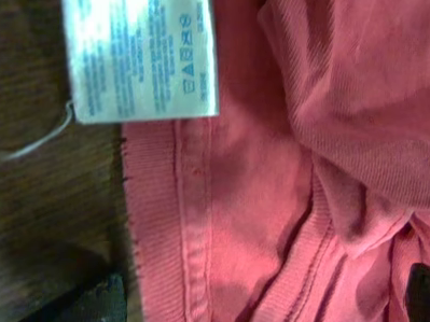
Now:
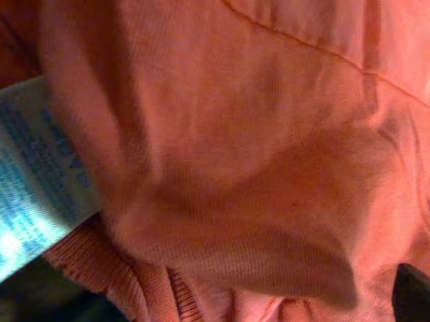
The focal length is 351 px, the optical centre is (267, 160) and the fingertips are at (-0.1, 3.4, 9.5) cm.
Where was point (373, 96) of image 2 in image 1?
out of view
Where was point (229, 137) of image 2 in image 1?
[383, 64]
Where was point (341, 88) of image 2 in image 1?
out of view
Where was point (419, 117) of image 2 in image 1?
out of view
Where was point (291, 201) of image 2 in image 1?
out of view
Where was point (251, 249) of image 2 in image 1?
[398, 155]
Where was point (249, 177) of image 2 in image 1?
[396, 101]
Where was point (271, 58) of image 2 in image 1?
out of view
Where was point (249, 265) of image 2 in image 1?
[394, 168]
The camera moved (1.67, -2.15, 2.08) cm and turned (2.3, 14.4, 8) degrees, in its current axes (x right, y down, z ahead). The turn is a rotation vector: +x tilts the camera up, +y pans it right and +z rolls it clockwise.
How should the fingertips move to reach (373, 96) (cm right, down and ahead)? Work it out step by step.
In image 1: out of view, so can't triangulate
Estimated depth: about 13.8 cm
Right of the camera = (x - centre x) * depth / focal length = (373 - 267) * 13.8 / 351 = 4.2 cm
Down from the camera = (y - centre y) * depth / focal length = (96 - 160) * 13.8 / 351 = -2.5 cm
From the fingertips = (right, down, depth) - fingertips = (4.2, -2.5, 13.8) - (-0.1, 3.4, 9.5) = (4.3, -5.9, 4.3) cm
Would closing now pinch that exact spot? no
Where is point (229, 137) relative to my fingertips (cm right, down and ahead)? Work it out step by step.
In image 1: (383, 64)
Lens distortion: small
With the camera's turn undone = (383, 64) rotated by (-2.3, -14.4, -8) degrees = (278, 74)
Shift in y = 74 - 137 = -63 px
Pixels from centre = 74 - 160 = -86 px
Depth = (focal length * move down - pixels from centre * move ahead) / shift = (351 * (-2.15) - (-86) * 2.08) / (-63) = (-754.65 - (-178.88)) / (-63) = -575.77 / (-63) = 9.1 cm
Right of the camera = (x - centre x) * depth / focal length = (229 - 267) * 9.1 / 351 = -1.0 cm
Down from the camera = (y - centre y) * depth / focal length = (137 - 160) * 9.1 / 351 = -0.6 cm
From the fingertips = (right, down, depth) - fingertips = (-1.0, -0.6, 9.1) - (-0.1, 3.4, 9.5) = (-0.9, -4.0, -0.4) cm
Would closing now pinch that exact spot? no
